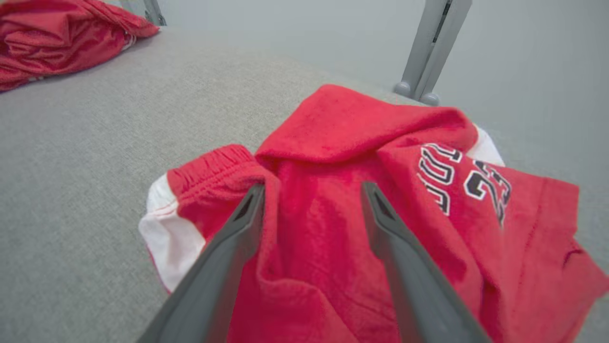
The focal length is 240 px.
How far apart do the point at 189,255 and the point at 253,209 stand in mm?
43

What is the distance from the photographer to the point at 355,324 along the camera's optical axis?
0.094 m

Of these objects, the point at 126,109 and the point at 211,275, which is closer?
the point at 211,275

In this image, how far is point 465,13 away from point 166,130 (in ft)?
1.730

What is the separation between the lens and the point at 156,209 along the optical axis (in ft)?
0.345

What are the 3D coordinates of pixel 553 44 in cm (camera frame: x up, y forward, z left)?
(21.1, 36.7, -41.4)

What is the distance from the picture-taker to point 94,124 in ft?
0.736

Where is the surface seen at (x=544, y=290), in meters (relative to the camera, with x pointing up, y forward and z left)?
(-0.054, 0.102, -0.109)

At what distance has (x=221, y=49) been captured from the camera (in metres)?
0.355

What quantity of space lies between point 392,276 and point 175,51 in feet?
1.341

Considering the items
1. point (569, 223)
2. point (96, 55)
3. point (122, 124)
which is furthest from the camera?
point (96, 55)

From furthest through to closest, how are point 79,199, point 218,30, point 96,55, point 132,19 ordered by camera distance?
1. point 218,30
2. point 132,19
3. point 96,55
4. point 79,199

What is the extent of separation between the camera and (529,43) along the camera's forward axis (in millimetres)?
384

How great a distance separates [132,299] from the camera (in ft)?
0.415

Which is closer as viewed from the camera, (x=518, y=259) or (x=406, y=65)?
(x=518, y=259)

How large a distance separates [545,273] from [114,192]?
266 mm

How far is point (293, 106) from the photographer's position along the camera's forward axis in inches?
9.69

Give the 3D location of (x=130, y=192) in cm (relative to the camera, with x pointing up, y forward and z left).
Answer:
(-1.6, 17.1, 12.9)

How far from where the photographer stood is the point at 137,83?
0.276 m

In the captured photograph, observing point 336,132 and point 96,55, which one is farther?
point 96,55

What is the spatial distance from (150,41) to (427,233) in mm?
478

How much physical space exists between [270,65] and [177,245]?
0.912 ft

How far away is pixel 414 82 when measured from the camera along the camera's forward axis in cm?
54.6
